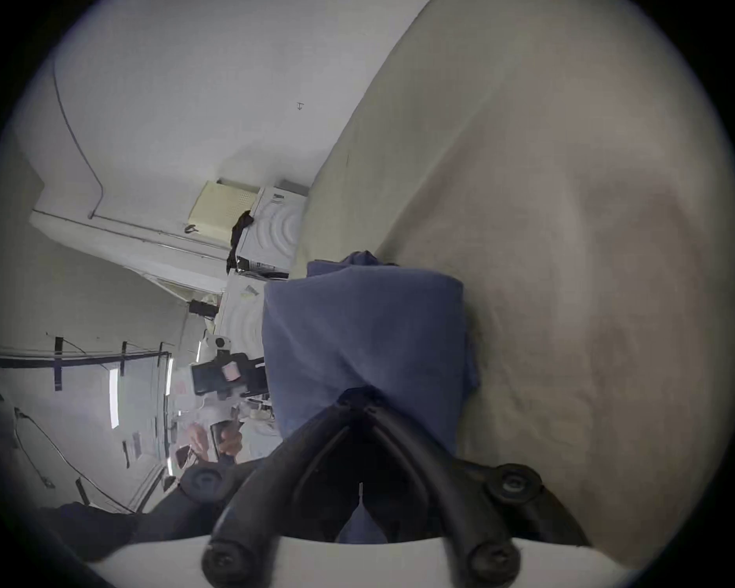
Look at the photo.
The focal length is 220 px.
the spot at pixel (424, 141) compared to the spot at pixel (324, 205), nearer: the spot at pixel (424, 141)
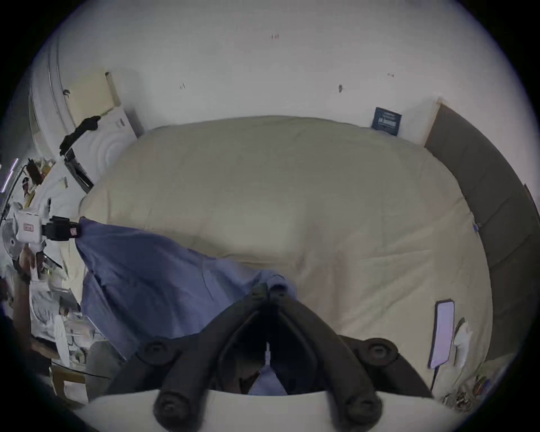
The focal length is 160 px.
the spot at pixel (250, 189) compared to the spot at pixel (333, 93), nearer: the spot at pixel (250, 189)
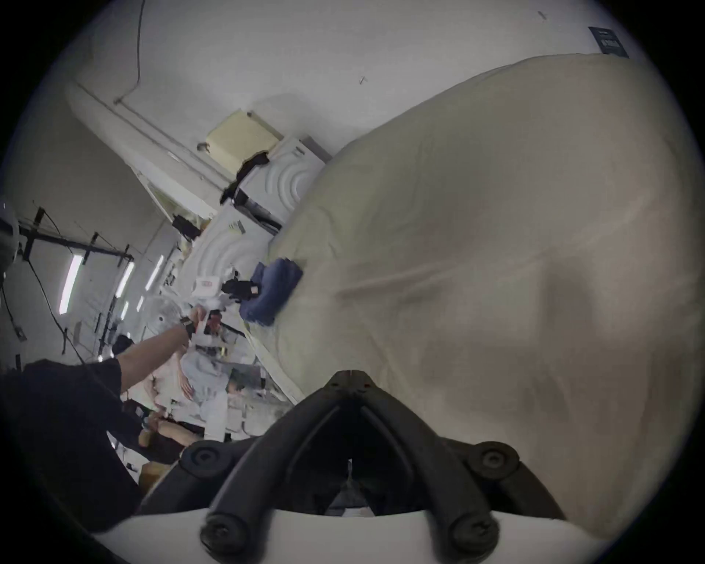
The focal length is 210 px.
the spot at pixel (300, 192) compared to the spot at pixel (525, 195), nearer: the spot at pixel (525, 195)
